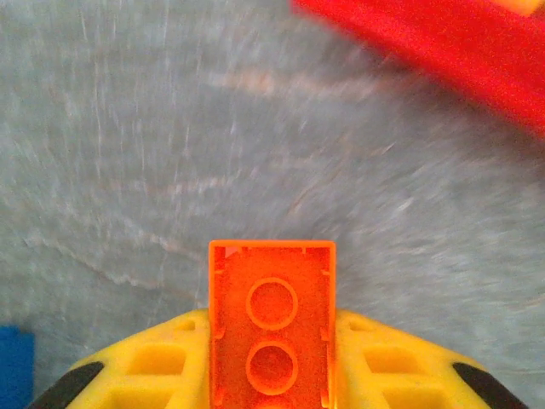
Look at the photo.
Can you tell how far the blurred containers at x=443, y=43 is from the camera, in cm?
11 cm
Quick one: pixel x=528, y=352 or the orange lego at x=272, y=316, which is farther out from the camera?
Pixel x=528, y=352
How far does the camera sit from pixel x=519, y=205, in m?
0.13 m
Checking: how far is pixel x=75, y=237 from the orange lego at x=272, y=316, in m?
0.12 m
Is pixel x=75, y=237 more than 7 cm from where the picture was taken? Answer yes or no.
Yes
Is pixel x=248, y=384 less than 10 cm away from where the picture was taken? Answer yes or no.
Yes
